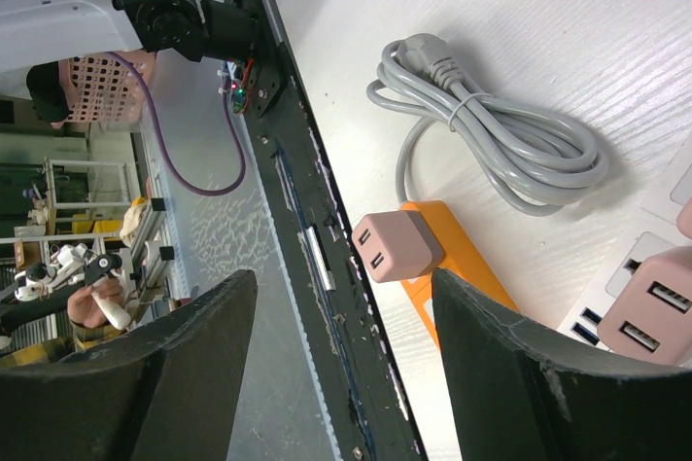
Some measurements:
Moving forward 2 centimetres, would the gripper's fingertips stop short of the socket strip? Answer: Yes.
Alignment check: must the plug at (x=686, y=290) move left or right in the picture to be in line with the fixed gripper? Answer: Left.
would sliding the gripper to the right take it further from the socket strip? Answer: No.
